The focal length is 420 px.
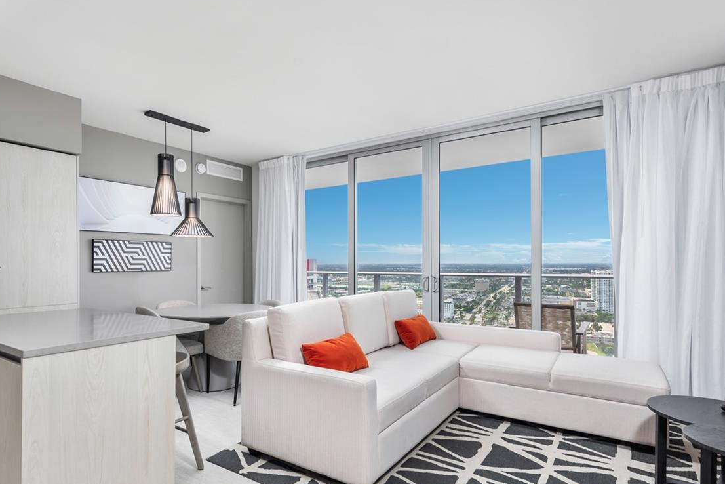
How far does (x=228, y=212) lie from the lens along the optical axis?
612 cm

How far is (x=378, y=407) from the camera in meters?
2.33

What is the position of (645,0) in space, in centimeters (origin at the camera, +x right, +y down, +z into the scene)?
(157, -135, 267)

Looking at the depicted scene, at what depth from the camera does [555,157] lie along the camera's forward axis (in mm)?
5008

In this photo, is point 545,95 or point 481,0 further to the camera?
point 545,95

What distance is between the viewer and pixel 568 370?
10.4 ft

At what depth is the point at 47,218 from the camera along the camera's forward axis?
329cm

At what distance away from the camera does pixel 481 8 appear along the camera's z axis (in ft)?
8.66

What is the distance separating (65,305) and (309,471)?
260 centimetres

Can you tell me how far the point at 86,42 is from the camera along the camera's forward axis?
2.70 meters

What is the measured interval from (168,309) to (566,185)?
456 cm

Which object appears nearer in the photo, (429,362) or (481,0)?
(481,0)

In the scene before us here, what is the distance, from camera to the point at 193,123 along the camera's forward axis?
446 centimetres

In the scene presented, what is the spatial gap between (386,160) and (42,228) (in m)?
3.97

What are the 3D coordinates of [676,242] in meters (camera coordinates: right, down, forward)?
(2.46, 0.03, 3.68)

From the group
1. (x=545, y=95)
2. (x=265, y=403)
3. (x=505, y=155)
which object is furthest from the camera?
(x=505, y=155)

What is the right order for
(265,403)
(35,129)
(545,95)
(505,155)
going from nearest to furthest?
1. (265,403)
2. (35,129)
3. (545,95)
4. (505,155)

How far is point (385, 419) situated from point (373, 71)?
257cm

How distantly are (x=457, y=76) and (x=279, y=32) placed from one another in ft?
5.06

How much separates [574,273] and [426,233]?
1.55 metres

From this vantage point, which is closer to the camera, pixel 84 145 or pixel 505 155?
pixel 84 145

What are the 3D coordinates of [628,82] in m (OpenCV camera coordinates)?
(2.18, -1.31, 3.89)

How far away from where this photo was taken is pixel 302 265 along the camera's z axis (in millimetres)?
5800
